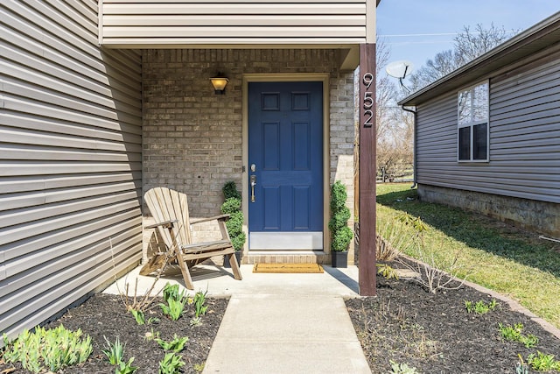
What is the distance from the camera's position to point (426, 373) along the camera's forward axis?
7.50 feet

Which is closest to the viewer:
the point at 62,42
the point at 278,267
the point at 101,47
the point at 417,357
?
the point at 417,357

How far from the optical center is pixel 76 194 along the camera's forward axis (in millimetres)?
3281

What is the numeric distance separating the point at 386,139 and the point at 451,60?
646 cm

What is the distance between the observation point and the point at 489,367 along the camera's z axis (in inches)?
93.0

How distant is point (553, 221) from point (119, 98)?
20.0ft

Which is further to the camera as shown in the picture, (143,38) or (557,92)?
(557,92)

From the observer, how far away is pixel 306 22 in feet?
11.7

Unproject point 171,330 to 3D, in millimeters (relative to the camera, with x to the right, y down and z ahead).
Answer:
(-699, 928, 2818)

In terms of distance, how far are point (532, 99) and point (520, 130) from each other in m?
0.57

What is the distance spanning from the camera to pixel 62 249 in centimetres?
306

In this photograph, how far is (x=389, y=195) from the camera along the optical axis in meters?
13.8

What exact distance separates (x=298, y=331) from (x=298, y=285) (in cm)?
109

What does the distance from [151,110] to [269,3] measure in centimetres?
185

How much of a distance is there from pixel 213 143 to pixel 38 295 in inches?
94.6

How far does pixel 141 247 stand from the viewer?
4742 mm

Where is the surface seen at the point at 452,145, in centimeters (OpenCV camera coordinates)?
(396, -94, 1000)

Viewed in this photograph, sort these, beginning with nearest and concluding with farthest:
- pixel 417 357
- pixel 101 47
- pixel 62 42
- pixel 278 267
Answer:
1. pixel 417 357
2. pixel 62 42
3. pixel 101 47
4. pixel 278 267

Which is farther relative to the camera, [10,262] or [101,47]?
[101,47]

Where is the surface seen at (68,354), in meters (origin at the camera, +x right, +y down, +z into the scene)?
(-1.09, 0.86, 2.24)

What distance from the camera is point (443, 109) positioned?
10.6 m

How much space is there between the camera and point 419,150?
41.6ft

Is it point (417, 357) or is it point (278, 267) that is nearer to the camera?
point (417, 357)
